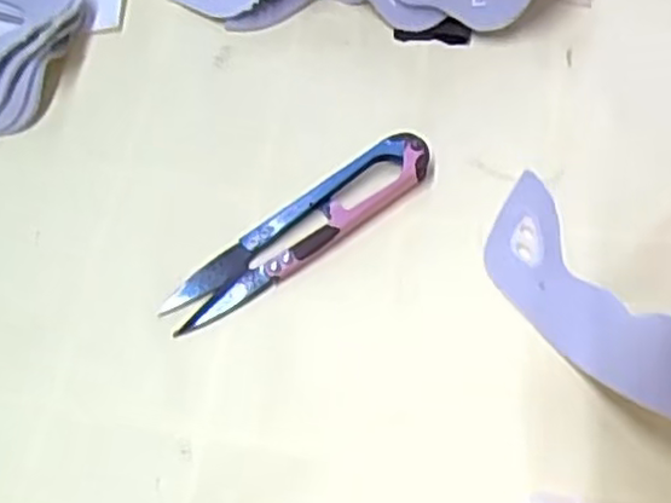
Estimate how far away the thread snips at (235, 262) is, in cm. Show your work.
Edges: (173, 334), (429, 154)
Physical size ≈ 10.1 cm
Apparent size = sqrt((429 - 173)^2 + (334 - 154)^2) = 313 px
Focal length ≈ 800 px
Depth = focal length * physical size / apparent size = 800 * 10.1 / 313 = 25.8 cm
